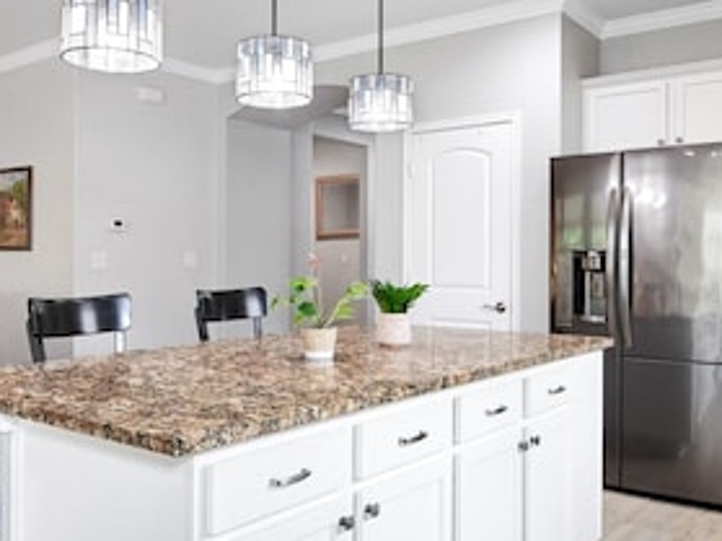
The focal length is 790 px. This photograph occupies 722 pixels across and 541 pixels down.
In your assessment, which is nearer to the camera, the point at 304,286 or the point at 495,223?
the point at 304,286

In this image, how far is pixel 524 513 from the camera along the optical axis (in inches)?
101

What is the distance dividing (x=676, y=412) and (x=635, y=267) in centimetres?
73

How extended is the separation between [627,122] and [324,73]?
2035 millimetres

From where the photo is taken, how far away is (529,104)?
448 centimetres

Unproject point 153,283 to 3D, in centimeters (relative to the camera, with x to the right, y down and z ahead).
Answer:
(-149, 9, 560)

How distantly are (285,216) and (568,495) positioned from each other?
4.23 m

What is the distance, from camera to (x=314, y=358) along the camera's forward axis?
2.34 meters

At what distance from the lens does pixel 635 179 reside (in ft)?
13.2

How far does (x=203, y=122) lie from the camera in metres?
5.94

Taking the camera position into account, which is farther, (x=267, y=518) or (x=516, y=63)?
(x=516, y=63)

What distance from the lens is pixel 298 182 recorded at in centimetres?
688

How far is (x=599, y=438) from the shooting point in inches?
125

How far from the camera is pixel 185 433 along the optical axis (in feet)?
4.51

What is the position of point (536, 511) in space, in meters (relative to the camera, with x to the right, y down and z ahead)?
(0.57, 0.79, 2.66)

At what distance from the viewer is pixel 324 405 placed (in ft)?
5.48

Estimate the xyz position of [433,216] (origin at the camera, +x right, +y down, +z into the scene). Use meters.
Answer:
(0.43, -0.34, 4.88)

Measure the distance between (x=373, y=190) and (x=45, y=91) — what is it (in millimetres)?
2339

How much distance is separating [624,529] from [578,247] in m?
1.41

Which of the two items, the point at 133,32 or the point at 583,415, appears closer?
the point at 133,32

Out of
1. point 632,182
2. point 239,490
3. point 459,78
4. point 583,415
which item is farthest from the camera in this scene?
point 459,78

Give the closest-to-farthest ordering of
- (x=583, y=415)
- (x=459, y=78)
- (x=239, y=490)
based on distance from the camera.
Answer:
(x=239, y=490) → (x=583, y=415) → (x=459, y=78)

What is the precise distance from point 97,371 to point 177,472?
0.74 meters
